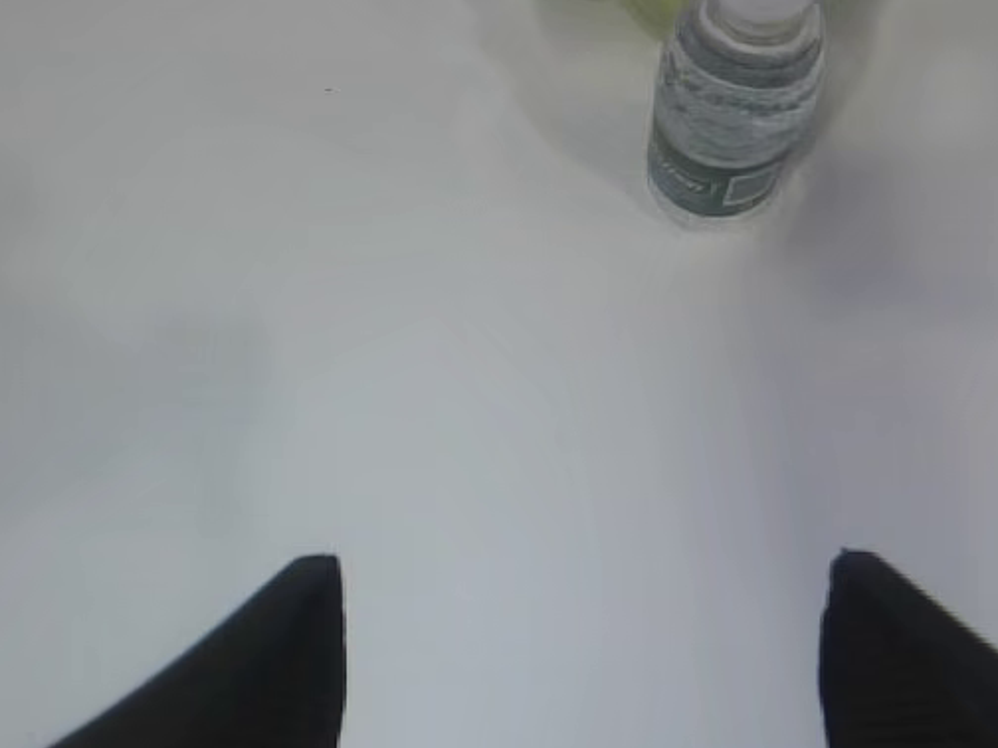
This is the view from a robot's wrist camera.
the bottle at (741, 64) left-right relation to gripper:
Right.
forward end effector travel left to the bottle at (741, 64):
9.3 inches.
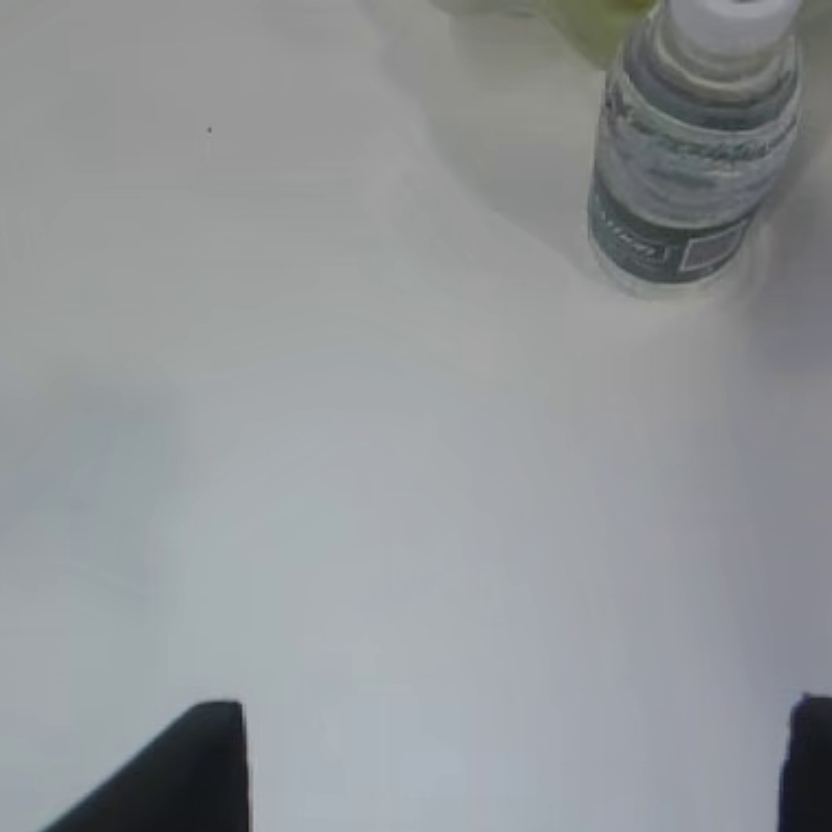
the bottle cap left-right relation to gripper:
Right.
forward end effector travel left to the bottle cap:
7.4 inches.
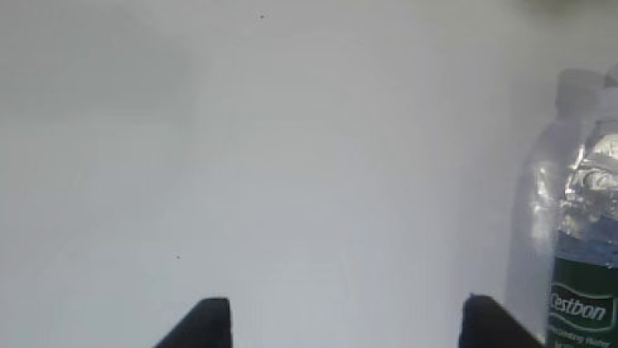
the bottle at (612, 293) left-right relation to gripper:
Right.
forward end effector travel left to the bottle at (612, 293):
6.7 inches.
